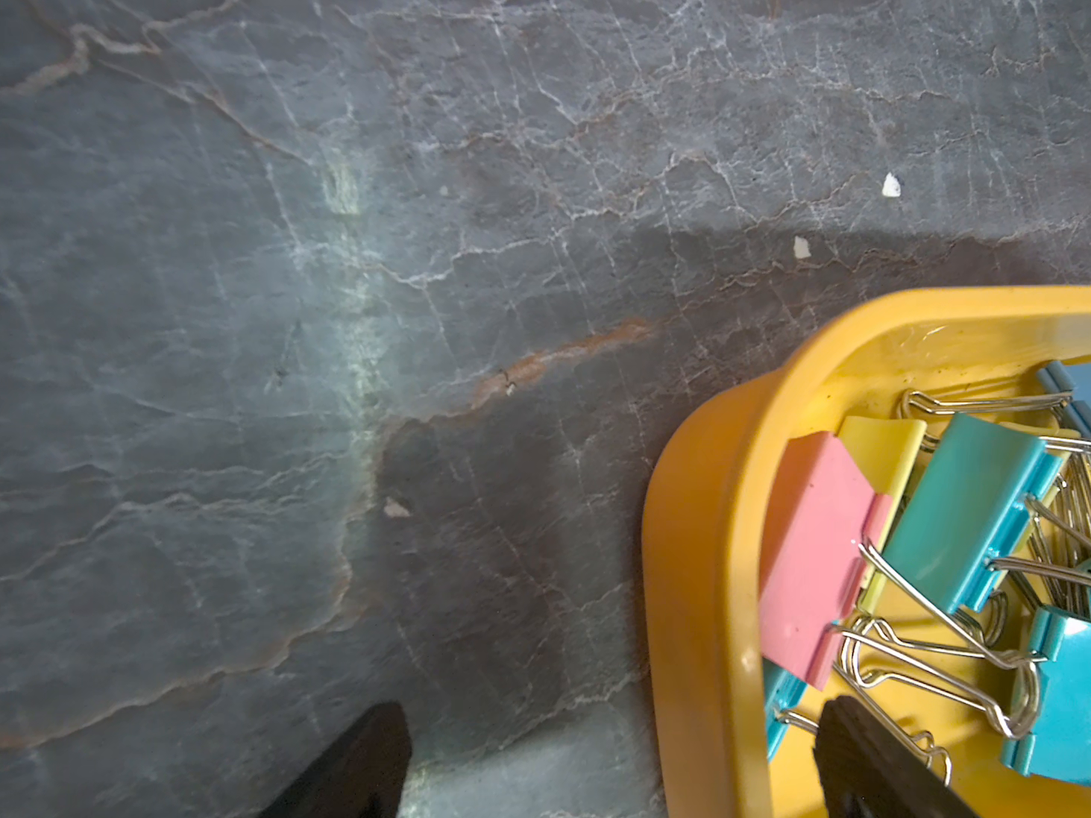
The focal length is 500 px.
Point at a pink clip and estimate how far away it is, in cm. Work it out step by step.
Position in the image: (824, 506)
Opposite edges: (768, 659), (849, 454)
Size in the image = sqrt((849 - 768)^2 + (659 - 454)^2) = 220 px
Physical size ≈ 5.2 cm
Depth = focal length * physical size / size in the image = 500 * 5.2 / 220 = 11.8 cm
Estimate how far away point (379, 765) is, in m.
0.084
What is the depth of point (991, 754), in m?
0.188
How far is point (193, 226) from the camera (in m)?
0.112
